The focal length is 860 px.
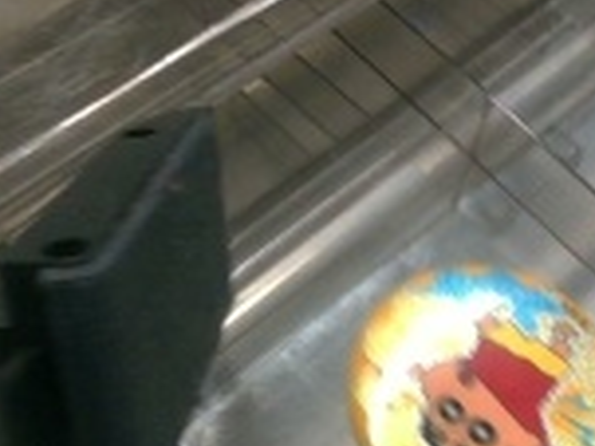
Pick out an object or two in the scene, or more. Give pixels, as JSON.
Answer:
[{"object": "round cartoon badge", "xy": [490, 400]}]

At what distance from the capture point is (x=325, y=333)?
0.693ft

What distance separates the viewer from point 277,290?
21.7 centimetres

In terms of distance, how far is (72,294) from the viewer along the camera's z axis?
0.074 m

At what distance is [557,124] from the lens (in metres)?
0.240

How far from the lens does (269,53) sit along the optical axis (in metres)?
0.126

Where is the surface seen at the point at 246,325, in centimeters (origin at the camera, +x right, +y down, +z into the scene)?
(-1.2, 2.5, 21.2)

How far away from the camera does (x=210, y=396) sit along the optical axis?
0.670 feet

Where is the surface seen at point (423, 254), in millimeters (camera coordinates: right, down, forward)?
(33, 8, 221)

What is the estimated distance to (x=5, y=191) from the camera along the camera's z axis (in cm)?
11.0

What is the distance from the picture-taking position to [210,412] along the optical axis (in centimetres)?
20.2
